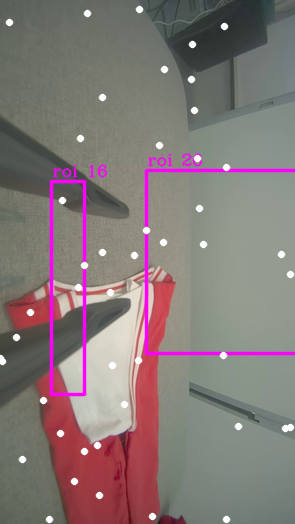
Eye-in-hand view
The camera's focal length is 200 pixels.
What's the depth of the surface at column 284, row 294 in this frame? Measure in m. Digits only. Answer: 0.596
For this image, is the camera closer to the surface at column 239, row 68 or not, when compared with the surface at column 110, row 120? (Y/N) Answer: N
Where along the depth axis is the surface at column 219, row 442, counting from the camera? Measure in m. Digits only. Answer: 0.751
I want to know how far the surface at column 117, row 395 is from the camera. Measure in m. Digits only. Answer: 0.201
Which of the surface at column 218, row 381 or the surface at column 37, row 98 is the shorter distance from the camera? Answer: surface at column 37, row 98
